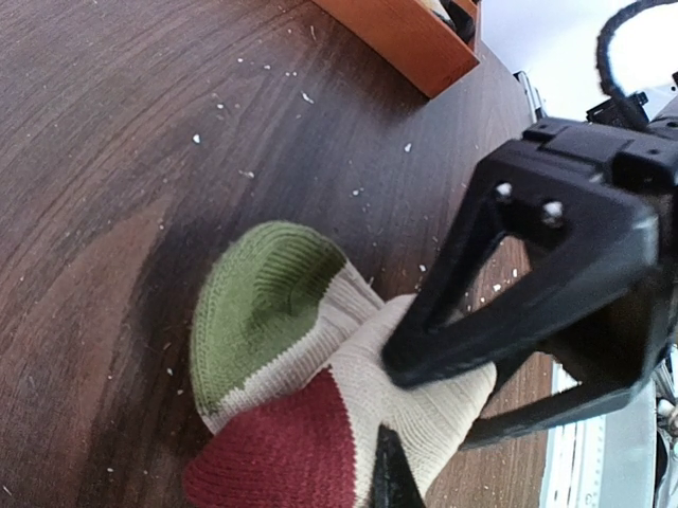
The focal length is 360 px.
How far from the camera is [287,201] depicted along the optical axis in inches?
5.47

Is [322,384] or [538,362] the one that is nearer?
[322,384]

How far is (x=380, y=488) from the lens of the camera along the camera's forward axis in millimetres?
65

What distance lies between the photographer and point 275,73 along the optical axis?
0.516 ft

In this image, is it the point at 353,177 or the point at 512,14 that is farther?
the point at 512,14

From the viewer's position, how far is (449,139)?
0.781ft

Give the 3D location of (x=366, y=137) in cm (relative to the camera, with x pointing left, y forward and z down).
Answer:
(-0.9, 18.1, -6.7)

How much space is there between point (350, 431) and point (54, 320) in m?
0.088

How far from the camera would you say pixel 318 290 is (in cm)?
12.1

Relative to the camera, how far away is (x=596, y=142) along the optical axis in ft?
0.288

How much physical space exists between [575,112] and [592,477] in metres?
0.605

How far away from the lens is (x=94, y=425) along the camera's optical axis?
7.5 centimetres

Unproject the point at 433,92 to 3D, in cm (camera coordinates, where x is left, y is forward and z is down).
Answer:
(-6.2, 23.4, -12.5)

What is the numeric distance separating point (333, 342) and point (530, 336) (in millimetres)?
62

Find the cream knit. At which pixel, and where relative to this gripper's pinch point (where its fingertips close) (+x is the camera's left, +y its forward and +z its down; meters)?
[424, 413], offset (-0.020, -0.001, -0.010)

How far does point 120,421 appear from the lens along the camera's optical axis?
8.0 centimetres

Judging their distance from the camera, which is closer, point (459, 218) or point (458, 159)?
point (459, 218)

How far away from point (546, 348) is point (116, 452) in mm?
167
